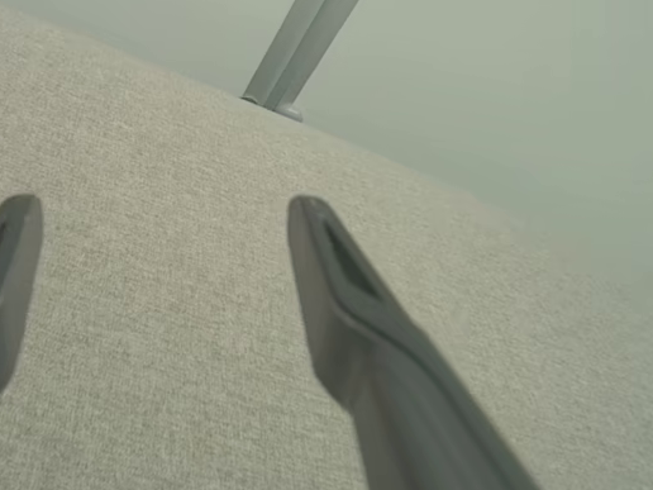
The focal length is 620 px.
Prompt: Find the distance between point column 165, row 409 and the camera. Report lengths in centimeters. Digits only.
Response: 21.5

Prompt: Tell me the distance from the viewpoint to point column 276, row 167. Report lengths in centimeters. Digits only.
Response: 37.1

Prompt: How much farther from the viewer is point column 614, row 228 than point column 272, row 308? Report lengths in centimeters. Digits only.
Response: 80.5

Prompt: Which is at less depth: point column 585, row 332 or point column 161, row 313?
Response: point column 161, row 313

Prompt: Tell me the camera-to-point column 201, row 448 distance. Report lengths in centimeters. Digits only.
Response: 21.4

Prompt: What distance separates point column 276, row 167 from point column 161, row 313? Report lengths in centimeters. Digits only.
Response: 15.3

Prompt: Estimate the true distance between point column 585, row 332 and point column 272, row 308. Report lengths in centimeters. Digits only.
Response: 22.9

